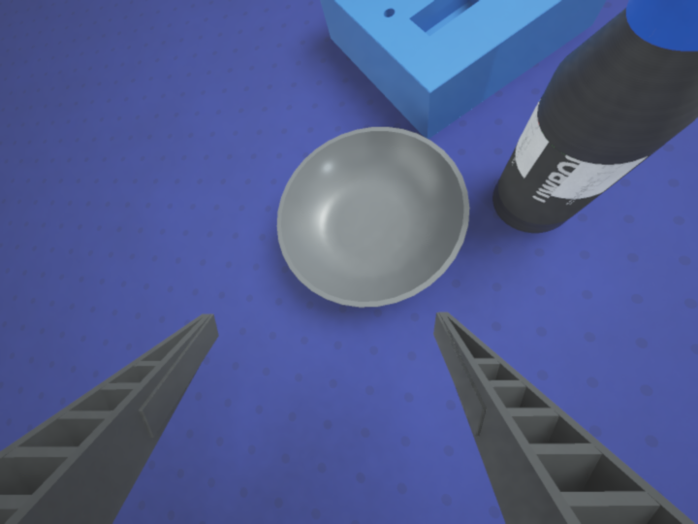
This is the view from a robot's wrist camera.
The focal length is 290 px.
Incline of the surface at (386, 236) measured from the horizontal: 0°
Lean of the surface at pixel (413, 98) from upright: 0°
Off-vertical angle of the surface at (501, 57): 0°
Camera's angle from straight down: 19°
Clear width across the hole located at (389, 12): 0.8 centimetres
